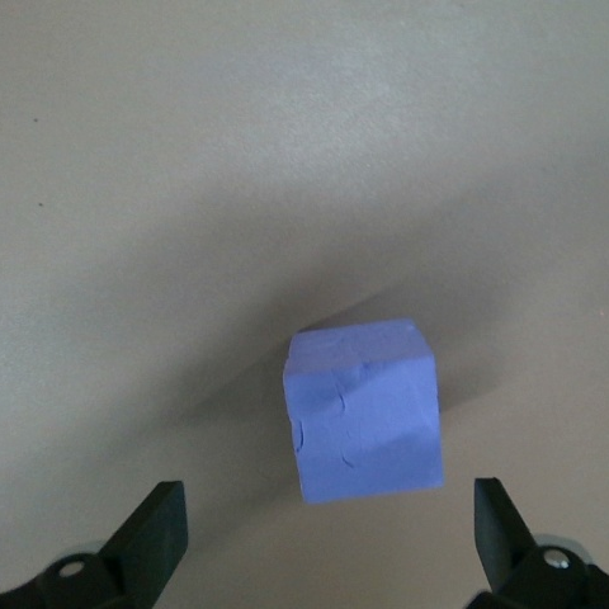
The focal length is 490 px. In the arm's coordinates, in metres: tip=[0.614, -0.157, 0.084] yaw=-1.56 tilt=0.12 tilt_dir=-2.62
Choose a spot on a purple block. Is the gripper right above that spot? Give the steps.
Purple block: pixel (358, 381)
Spot straight below the gripper: (330, 443)
Error right in the picture: about 0.011 m
Error up in the picture: about 0.025 m
Picture right, in the arm's axes = (cos(yaw), sin(yaw)) = (cos(-1.56), sin(-1.56)) = (0.011, -1.000)
Picture up, in the arm's axes = (-sin(yaw), cos(yaw)) = (1.000, 0.011)
Move = error right * picture right + error up * picture up = 0.011 * (0.011, -1.000) + 0.025 * (1.000, 0.011) = (0.025, -0.011) m
Target = tip + move = (0.614, -0.157) + (0.025, -0.011) = (0.639, -0.168) m
Length of the move = sqrt(0.025^2 + (-0.011)^2) = 0.027 m
Lined up (within 0.02 m)? 0.027 >= 0.02, so no
